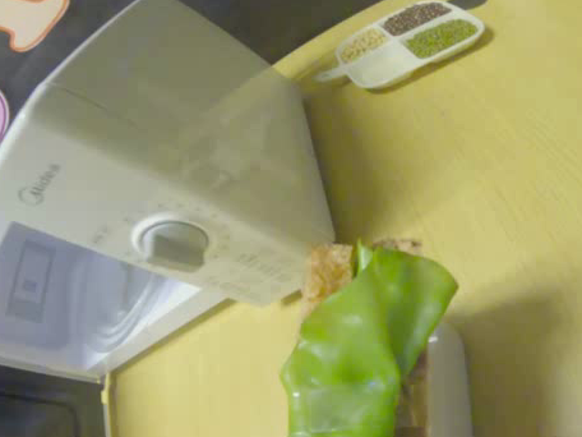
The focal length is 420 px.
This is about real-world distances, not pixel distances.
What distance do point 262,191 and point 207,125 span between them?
0.061 meters

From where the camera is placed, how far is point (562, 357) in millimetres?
174

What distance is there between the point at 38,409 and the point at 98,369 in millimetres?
107

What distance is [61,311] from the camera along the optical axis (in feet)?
1.693

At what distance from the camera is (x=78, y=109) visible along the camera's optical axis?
6.71 inches

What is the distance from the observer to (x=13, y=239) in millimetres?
535

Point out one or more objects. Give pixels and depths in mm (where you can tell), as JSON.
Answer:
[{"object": "small white plate", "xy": [452, 415], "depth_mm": 171}, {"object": "green lettuce leaf", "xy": [352, 428]}, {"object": "white microwave oven", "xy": [148, 224], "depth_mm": 224}]

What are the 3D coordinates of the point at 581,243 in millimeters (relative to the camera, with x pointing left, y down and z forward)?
(-169, 6, 199)

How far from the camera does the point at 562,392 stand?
164 millimetres

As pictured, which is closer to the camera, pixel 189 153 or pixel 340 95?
pixel 189 153

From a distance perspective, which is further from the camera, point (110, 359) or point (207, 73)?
point (110, 359)

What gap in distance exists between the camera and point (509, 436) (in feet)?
0.554

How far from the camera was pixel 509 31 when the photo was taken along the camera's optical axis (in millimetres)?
325

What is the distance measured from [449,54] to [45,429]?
64.5 cm

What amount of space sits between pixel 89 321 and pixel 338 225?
37.7 centimetres

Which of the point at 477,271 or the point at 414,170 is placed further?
the point at 414,170

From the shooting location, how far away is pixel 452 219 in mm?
269

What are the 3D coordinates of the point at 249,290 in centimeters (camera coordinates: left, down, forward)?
(3.1, 6.0, 30.2)
